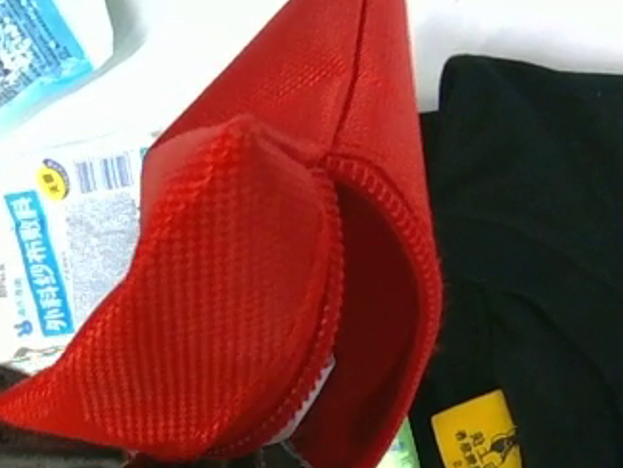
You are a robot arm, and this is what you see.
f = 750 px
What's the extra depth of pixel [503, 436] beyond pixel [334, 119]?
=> 19.7 centimetres
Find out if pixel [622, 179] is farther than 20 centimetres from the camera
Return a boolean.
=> true
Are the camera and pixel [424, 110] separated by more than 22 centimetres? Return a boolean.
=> true
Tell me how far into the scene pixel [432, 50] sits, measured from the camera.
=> 34.8 centimetres
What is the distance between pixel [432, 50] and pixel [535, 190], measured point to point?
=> 8.1 centimetres
